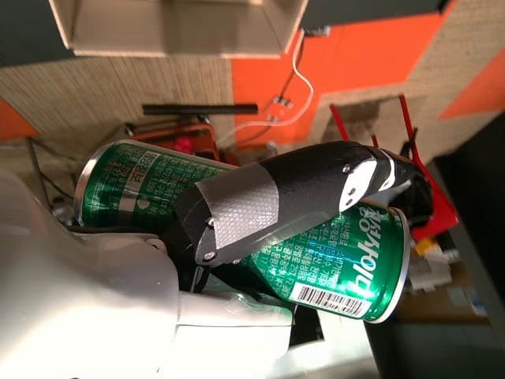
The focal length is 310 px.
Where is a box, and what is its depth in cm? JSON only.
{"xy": [127, 28], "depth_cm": 32.2}
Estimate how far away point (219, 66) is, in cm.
129.0
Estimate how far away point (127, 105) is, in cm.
136.7
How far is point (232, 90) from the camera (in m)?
1.44
